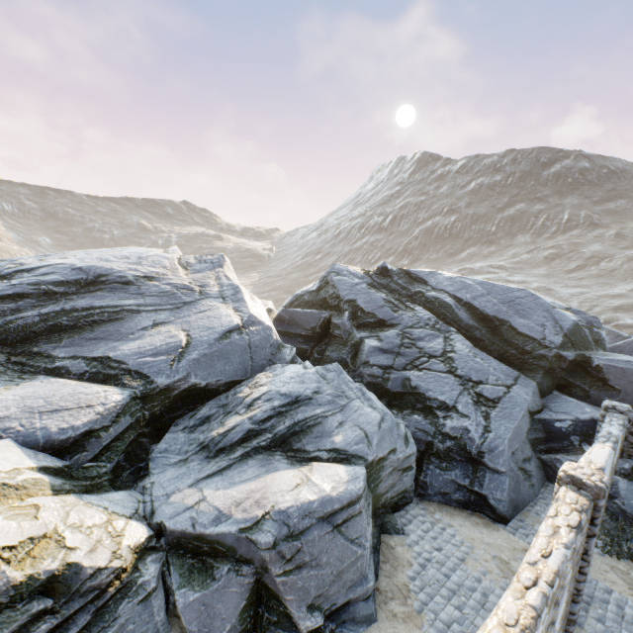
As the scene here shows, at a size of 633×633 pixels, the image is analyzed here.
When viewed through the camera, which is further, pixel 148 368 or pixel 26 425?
pixel 148 368

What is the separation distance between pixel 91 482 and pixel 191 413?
3027 millimetres

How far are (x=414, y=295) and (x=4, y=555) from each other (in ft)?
50.5

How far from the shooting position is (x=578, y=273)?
4828 cm

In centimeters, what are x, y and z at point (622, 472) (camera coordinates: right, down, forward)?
(957, 487, 989)

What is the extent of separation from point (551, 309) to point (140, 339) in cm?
1726

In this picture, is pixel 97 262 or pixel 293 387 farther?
pixel 97 262

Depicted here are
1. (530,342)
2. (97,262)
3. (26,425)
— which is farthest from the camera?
(97,262)

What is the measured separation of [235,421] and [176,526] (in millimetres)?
2861

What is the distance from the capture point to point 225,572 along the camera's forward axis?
227 inches

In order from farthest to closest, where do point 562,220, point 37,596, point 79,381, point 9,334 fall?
point 562,220, point 9,334, point 79,381, point 37,596

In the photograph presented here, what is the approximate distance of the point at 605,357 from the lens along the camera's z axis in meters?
12.3

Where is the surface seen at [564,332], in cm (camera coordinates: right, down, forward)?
(1056, 70, 1348)

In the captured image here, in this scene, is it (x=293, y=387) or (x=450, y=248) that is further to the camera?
(x=450, y=248)

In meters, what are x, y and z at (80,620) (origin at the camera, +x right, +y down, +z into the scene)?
(-3.67, 4.73, 4.93)

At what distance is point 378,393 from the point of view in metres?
12.0

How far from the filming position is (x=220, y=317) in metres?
11.9

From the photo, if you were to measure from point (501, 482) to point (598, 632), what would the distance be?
326 cm

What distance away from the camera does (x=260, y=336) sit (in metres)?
12.1

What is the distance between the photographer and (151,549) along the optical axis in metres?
6.32

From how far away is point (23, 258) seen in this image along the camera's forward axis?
57.2 ft

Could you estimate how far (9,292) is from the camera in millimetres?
11188

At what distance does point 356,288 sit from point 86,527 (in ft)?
42.7
